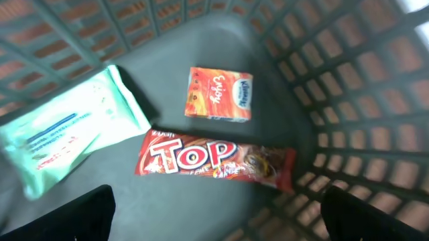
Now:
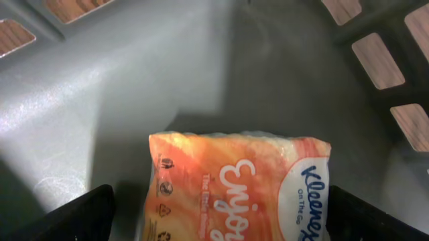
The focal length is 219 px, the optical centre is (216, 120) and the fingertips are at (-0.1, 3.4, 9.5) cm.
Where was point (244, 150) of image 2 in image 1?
[221, 72]
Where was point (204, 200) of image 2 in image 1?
[208, 86]
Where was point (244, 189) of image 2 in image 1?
[220, 83]
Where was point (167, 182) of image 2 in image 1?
[197, 79]
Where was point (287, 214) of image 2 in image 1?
[235, 93]
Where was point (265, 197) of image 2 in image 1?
[227, 87]
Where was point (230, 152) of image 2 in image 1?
[217, 73]
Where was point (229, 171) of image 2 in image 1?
[216, 78]
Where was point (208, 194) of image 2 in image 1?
[209, 84]
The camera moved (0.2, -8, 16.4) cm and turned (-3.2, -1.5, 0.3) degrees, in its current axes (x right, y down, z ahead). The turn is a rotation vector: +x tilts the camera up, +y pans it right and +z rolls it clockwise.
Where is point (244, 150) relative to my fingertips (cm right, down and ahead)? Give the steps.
In image 1: (221, 72)
Lens distortion: small
Without the rotation = (221, 72) rotated by (3.2, 1.5, -0.3) degrees = (227, 59)
Parallax in y = 59 − 150 = -91 px
Pixels from centre = 59 − 120 = -61 px
Depth = (focal length × move down − pixels from centre × move ahead) / parallax = (219 × (-8) − (-61) × 16.4) / (-91) = (-1752 − (-1000.4)) / (-91) = -751.6 / (-91) = 8.3 cm
Right of the camera = (x − centre x) × depth / focal length = (244 − 216) × 8.3 / 219 = 1.1 cm
Down from the camera = (y − centre y) × depth / focal length = (150 − 120) × 8.3 / 219 = 1.1 cm
Offset = (right, down, depth) − fingertips = (1.1, 1.1, 8.3) − (-0.1, 3.4, 9.5) = (1.2, -2.3, -1.2) cm
Between the fingers? no
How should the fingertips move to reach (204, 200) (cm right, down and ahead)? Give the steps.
In image 1: (208, 86)
Lens distortion: small
Without the rotation = (208, 86) rotated by (3.2, 1.5, -0.3) degrees = (213, 73)
Parallax in y = 73 − 200 = -127 px
Pixels from centre = 73 − 120 = -47 px
Depth = (focal length × move down − pixels from centre × move ahead) / parallax = (219 × (-8) − (-47) × 16.4) / (-127) = (-1752 − (-770.8)) / (-127) = -981.2 / (-127) = 7.7 cm
Right of the camera = (x − centre x) × depth / focal length = (204 − 216) × 7.7 / 219 = -0.4 cm
Down from the camera = (y − centre y) × depth / focal length = (200 − 120) × 7.7 / 219 = 2.8 cm
Offset = (right, down, depth) − fingertips = (-0.4, 2.8, 7.7) − (-0.1, 3.4, 9.5) = (-0.3, -0.6, -1.8) cm
Between the fingers? maybe
